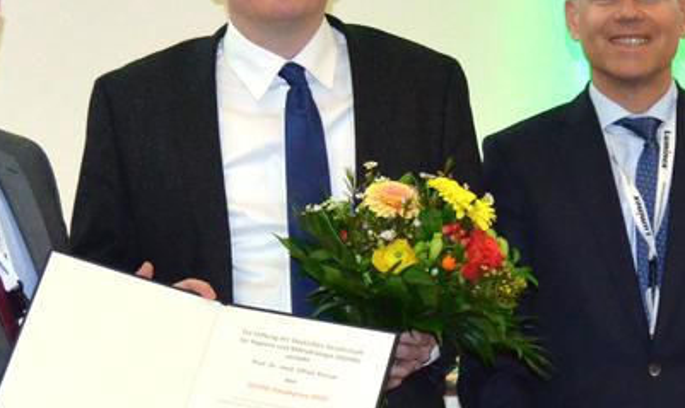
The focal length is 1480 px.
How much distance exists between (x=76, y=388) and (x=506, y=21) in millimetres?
2480

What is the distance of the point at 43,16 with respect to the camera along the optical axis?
13.1 feet

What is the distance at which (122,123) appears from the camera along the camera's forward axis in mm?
2864

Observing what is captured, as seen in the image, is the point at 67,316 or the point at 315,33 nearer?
the point at 67,316

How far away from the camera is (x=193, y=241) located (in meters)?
2.76

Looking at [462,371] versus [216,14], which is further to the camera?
[216,14]

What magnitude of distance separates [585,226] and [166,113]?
2.78 ft

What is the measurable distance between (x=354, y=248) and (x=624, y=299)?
685 mm

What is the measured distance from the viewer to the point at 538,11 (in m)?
4.49

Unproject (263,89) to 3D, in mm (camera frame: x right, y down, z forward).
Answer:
(-152, -222, 2873)

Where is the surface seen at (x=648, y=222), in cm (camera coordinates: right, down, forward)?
(60, 4, 293)

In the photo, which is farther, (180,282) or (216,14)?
(216,14)

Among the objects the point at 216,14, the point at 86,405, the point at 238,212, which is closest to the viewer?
the point at 86,405

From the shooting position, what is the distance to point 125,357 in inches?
92.5

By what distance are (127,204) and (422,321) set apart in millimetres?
720

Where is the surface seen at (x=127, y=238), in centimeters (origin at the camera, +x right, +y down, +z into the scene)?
(-41, 7, 286)

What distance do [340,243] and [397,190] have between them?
127mm

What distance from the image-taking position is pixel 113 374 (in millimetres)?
2338

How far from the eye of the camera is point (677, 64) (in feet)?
15.4

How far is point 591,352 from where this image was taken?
2857 mm

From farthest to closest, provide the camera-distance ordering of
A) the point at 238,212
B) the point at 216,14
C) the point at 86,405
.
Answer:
the point at 216,14
the point at 238,212
the point at 86,405

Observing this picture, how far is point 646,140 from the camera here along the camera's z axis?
303 centimetres

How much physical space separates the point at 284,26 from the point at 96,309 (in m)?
0.78
